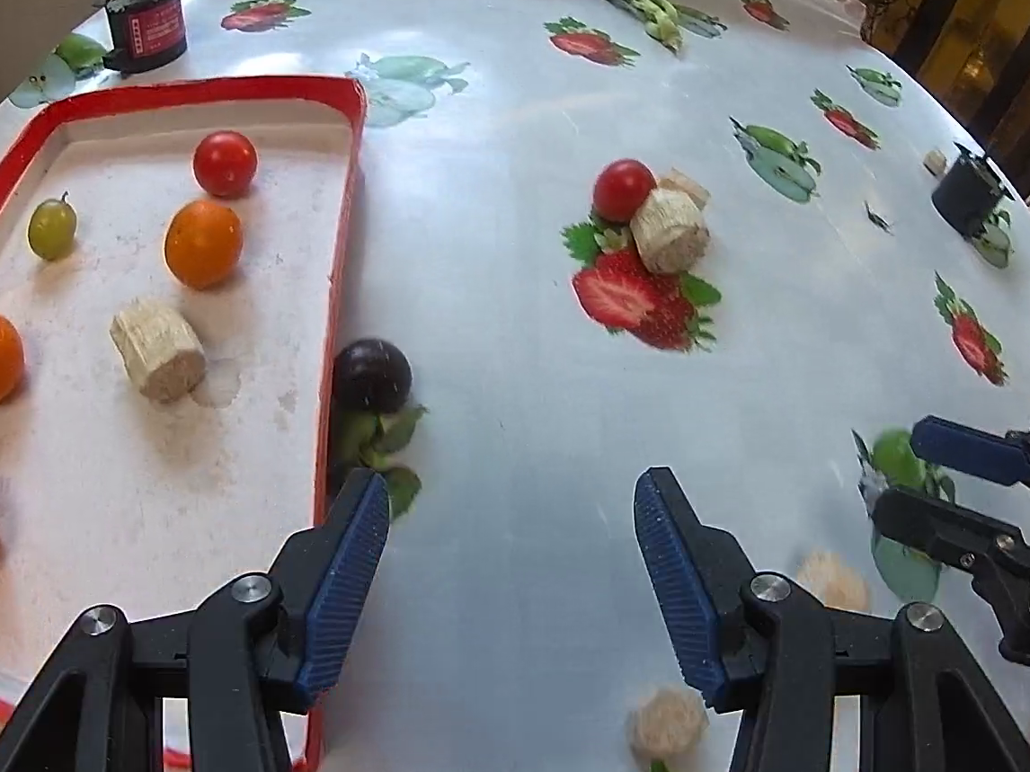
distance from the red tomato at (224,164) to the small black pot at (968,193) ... 54.7 cm
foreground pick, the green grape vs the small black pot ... the green grape
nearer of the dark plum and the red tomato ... the dark plum
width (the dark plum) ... 2.6 cm
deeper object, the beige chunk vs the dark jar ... the dark jar
